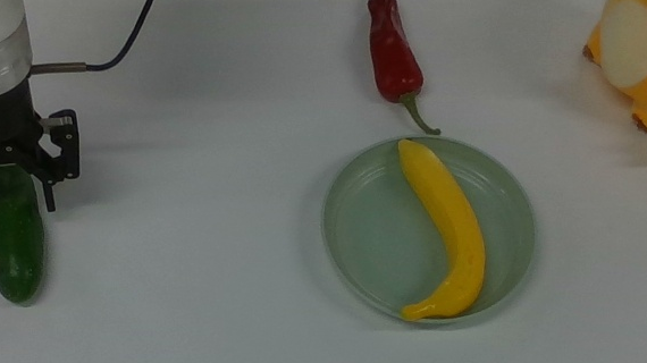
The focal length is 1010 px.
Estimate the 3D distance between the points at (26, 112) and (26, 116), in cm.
0.3
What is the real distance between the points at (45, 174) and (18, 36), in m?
0.17
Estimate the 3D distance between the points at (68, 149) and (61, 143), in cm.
0.9
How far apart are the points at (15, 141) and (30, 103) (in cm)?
4.2
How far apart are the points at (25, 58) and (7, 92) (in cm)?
3.4
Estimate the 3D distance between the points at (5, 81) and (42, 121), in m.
0.10
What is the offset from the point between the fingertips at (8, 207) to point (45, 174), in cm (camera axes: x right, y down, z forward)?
4.4, -2.4, -4.4
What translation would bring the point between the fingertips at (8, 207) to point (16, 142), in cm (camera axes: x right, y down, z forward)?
2.7, -4.5, -8.2
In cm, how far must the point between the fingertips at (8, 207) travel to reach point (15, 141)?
10.0
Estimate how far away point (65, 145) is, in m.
0.85
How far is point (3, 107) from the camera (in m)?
0.78
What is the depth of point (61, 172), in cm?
88.1
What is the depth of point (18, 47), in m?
0.74
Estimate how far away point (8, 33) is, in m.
0.72
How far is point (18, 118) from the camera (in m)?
0.80
